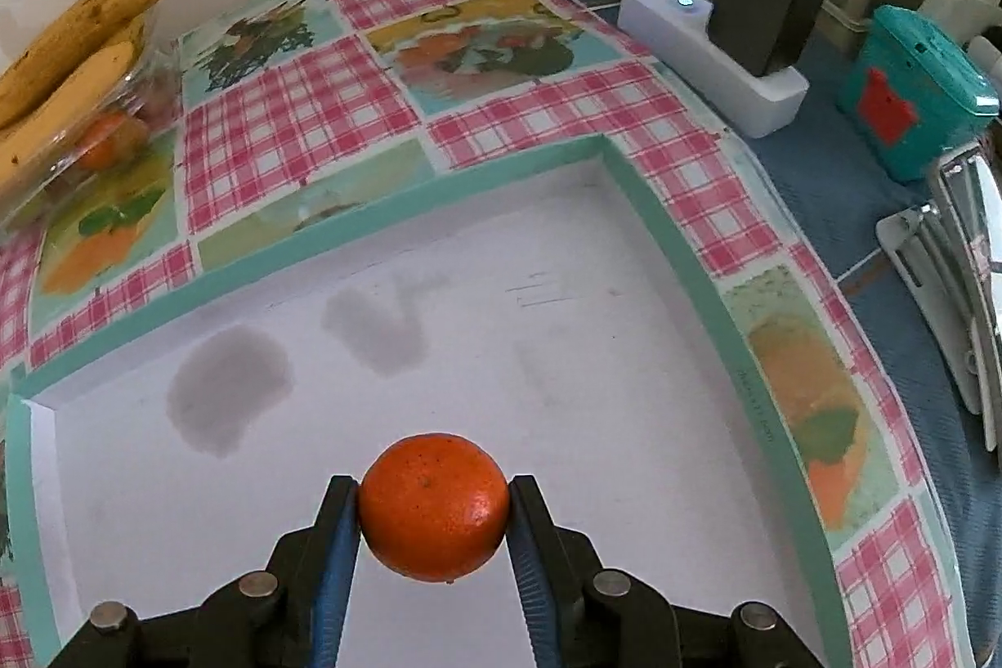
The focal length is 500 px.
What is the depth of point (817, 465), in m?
0.147
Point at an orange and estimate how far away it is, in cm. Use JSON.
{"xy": [431, 499], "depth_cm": 10.4}
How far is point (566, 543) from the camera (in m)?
0.091
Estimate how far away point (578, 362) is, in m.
0.174
